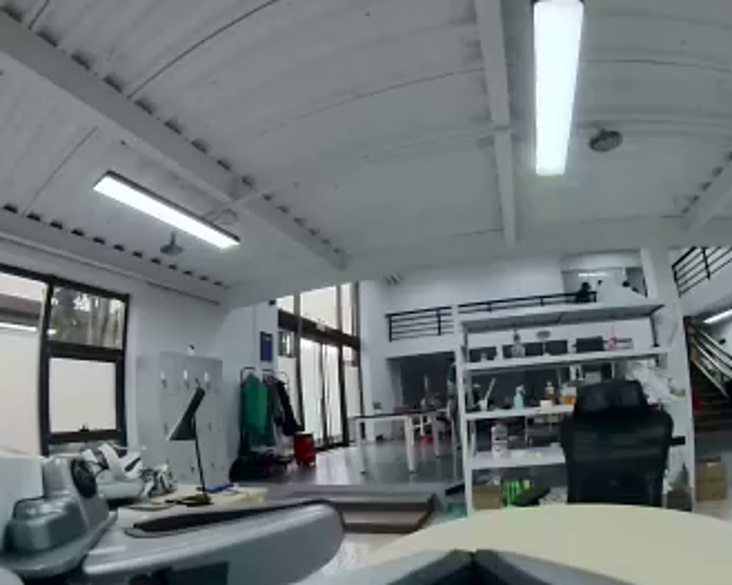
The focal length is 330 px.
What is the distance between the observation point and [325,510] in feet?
0.445

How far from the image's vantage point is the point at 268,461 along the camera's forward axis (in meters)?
4.290

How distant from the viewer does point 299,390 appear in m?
5.273

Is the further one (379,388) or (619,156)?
(379,388)

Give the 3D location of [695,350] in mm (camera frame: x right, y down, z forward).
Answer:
(4661, 557, 3275)

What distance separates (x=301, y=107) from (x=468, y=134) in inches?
40.66

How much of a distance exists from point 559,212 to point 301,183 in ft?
7.581

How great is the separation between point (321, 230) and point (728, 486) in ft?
15.617

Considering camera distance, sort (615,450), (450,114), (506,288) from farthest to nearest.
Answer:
(506,288) > (450,114) > (615,450)

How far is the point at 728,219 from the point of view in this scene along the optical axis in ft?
7.461

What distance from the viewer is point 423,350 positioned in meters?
4.768

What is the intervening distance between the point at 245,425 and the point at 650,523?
15.273ft

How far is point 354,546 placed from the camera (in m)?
2.287

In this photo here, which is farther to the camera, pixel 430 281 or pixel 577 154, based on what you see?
pixel 430 281

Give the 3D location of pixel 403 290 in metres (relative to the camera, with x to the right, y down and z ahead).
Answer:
(0.560, -0.043, 5.180)

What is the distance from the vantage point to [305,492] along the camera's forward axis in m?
3.389

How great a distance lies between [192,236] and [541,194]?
3291 mm

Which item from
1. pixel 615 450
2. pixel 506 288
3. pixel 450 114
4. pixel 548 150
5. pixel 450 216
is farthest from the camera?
pixel 506 288

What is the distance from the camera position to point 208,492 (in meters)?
1.503

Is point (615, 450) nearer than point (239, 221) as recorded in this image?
Yes

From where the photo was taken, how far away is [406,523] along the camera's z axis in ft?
7.882

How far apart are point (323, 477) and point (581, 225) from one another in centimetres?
425.3

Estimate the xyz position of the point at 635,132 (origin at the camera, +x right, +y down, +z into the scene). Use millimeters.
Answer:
(1714, -1253, 1829)
